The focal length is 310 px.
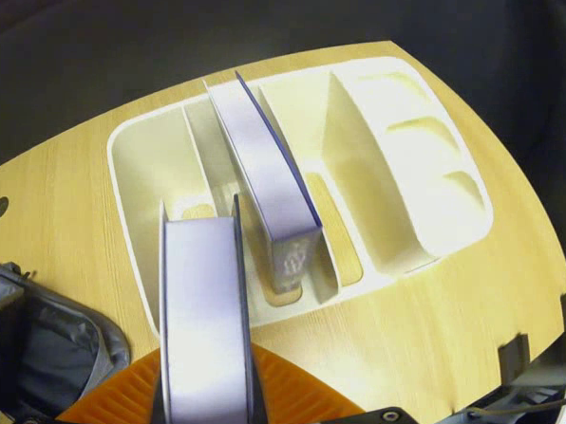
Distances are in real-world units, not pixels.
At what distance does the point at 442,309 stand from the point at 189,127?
0.386m

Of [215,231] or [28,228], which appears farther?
[28,228]

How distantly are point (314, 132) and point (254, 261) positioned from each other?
0.649ft

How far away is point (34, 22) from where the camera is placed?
0.801 feet

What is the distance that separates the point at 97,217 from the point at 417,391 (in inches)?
21.86

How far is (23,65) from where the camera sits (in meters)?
0.305

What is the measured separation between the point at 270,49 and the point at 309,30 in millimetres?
93

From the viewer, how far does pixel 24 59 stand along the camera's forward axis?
0.295m

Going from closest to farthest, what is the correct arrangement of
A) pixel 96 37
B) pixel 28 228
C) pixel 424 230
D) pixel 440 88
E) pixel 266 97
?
pixel 424 230, pixel 266 97, pixel 96 37, pixel 28 228, pixel 440 88

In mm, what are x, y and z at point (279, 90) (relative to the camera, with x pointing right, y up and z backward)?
(3, 139, -289)

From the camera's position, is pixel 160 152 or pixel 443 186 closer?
pixel 443 186

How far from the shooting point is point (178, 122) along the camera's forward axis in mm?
281

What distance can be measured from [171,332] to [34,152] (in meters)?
0.686

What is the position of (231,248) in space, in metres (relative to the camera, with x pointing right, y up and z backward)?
(-0.022, -0.018, -0.129)

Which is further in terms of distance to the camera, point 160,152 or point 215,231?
point 160,152

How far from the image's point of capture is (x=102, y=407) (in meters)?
0.068

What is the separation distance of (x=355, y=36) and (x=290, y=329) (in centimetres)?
63.7

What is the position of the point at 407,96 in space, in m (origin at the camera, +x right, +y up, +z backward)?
(0.139, 0.134, -0.281)

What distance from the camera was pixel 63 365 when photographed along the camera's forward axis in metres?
0.301

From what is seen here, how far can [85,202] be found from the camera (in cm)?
43.9

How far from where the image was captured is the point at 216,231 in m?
0.131

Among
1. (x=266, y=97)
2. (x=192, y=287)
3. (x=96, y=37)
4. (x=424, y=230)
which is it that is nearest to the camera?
(x=192, y=287)

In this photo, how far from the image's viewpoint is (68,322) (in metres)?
0.322
